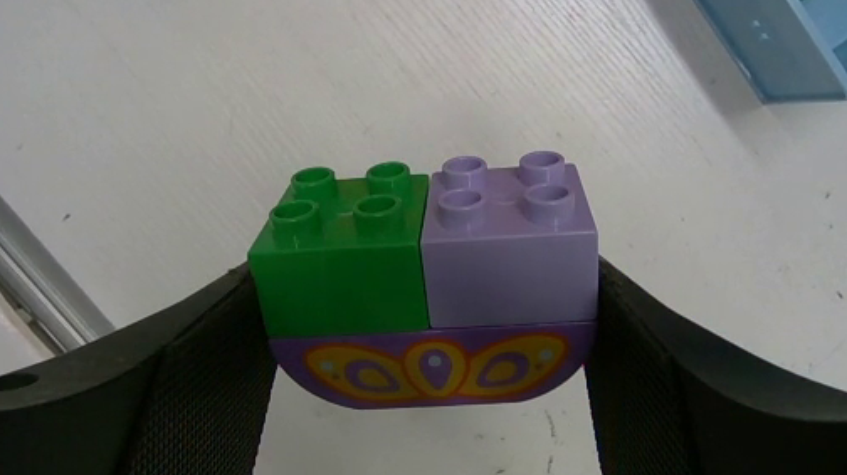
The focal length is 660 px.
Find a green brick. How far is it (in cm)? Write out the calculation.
Pixel: (335, 260)
Edges: (251, 250), (419, 250)
Size in pixels = 419 − 251 = 168 px
Physical size ≈ 3.1 cm
Depth = focal length × physical size / size in pixels = 660 × 3.1 / 168 = 12.2 cm
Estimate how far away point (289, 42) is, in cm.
32.2
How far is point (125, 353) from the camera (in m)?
0.086
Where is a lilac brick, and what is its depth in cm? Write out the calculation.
Pixel: (511, 239)
Edges: (421, 244), (596, 234)
Size in pixels = √((596 − 421)² + (244 − 234)²) = 175 px
Physical size ≈ 3.1 cm
Depth = focal length × physical size / size in pixels = 660 × 3.1 / 175 = 11.7 cm
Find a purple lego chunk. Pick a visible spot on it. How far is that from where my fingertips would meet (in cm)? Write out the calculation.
Where the fingertips would meet: at (432, 264), depth ≈ 14.9 cm
Purple lego chunk: at (484, 365), depth ≈ 12.5 cm
Forward = object depth − fingertip depth = 12.5 − 14.9 = -2.4 cm
Right of the fingertips ≈ 1.1 cm
Down from the fingertips ≈ 1.7 cm
Total distance = √(forward² + right² + down²) = √((-2.4)² + 1.1² + 1.7²) = 3.1 cm
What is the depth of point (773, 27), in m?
0.270
